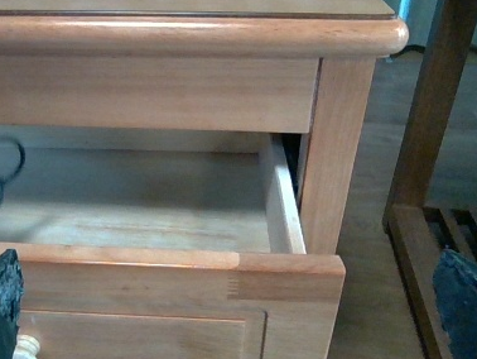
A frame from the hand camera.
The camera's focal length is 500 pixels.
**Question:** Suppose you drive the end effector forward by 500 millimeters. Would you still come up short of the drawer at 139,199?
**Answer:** No.

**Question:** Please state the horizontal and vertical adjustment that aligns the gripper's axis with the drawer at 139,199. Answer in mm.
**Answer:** Left 46 millimeters and down 218 millimeters.

